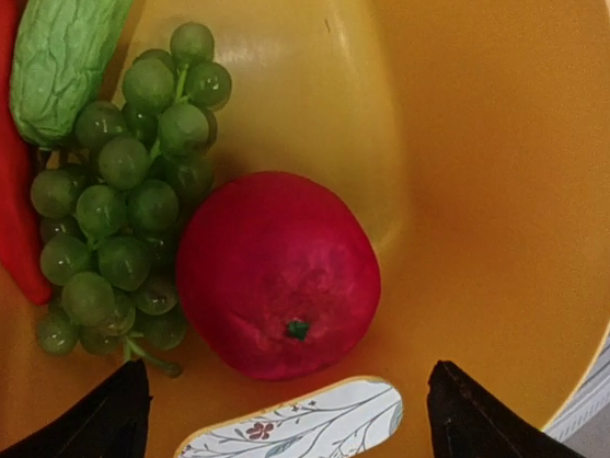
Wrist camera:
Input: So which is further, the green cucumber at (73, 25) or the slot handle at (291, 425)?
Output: The slot handle
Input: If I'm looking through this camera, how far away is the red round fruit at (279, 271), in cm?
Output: 10.3 centimeters
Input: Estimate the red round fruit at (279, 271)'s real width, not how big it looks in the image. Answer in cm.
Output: 6.1 centimeters
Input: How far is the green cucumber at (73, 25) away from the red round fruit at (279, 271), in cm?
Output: 10.5 centimeters
